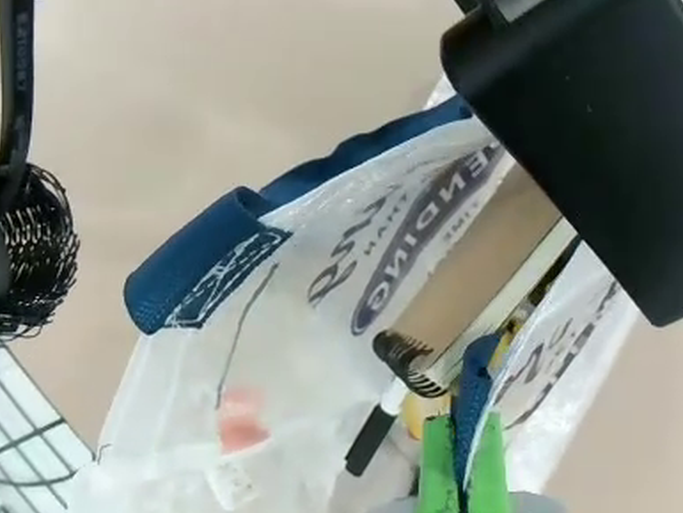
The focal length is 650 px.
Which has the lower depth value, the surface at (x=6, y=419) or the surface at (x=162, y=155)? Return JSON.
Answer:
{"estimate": "surface at (x=162, y=155)"}
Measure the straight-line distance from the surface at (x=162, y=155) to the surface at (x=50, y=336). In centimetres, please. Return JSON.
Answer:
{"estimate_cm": 14.1}
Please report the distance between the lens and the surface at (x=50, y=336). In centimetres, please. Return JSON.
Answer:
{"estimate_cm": 39.5}
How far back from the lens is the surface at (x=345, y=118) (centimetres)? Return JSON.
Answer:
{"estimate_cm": 41.2}
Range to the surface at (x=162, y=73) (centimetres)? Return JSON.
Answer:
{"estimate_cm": 43.0}
